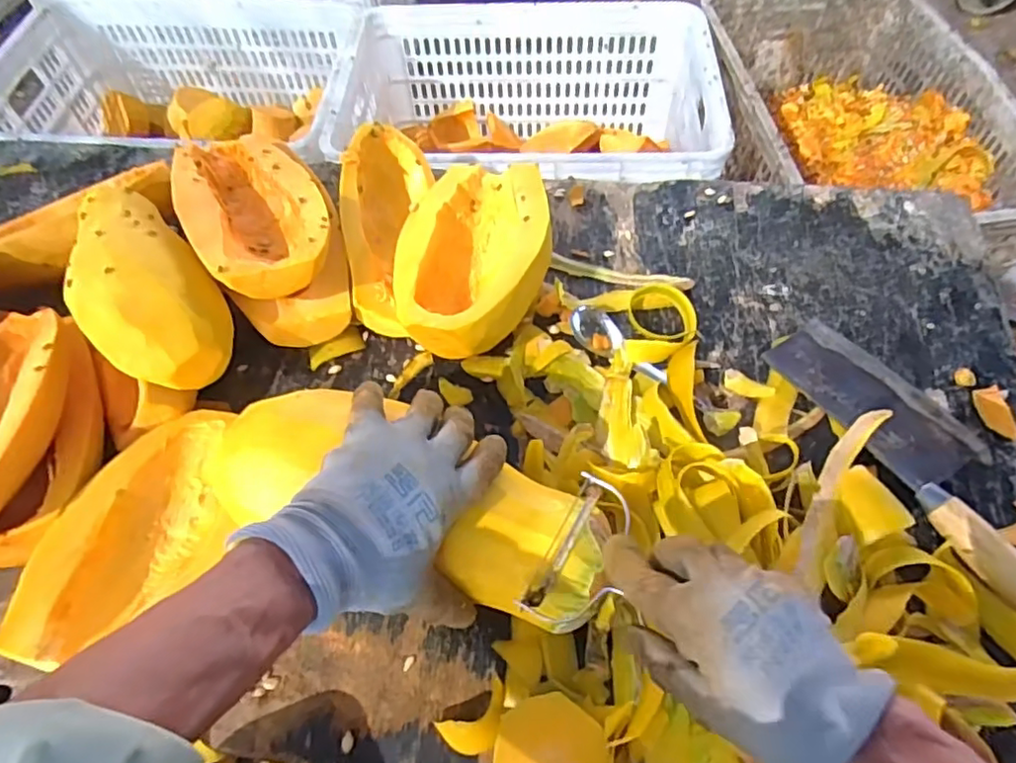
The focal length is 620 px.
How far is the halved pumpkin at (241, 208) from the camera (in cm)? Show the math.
Endpoints: (253, 135), (253, 299)
Physical span ≈ 15.3 cm
Apparent span = 299 − 135 = 164 px
Distance = focal length × physical span / apparent span = 620 × 15.3 / 164 = 57.8 cm
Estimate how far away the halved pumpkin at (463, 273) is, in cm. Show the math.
Endpoints: (463, 164), (463, 359)
Physical span ≈ 18.6 cm
Apparent span = 359 − 164 = 195 px
Distance = focal length × physical span / apparent span = 620 × 18.6 / 195 = 59.1 cm
